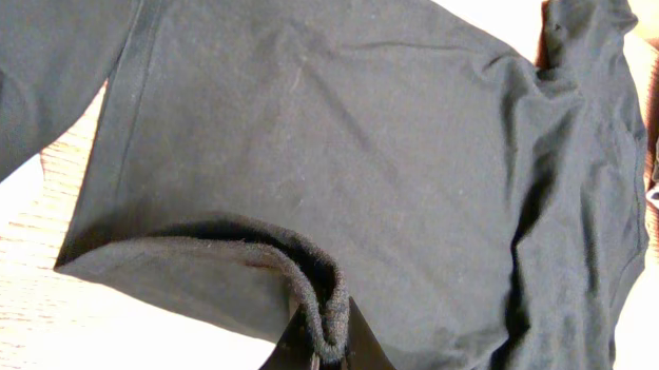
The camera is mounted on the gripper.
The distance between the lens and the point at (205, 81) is 9 inches.
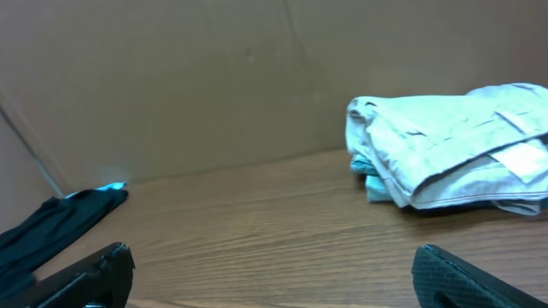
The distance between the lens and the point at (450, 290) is 3 inches.
